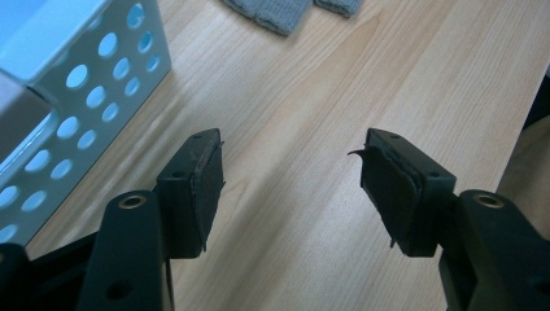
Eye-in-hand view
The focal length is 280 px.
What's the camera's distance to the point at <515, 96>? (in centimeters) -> 19.2 centimeters
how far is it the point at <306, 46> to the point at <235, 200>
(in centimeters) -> 10.4 centimeters
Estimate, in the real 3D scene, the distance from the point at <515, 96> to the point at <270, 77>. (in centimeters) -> 17.0 centimeters
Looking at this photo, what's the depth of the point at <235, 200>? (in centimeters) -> 14.5 centimeters
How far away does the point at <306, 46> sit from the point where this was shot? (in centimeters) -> 17.5 centimeters
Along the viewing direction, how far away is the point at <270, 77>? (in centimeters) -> 16.5 centimeters
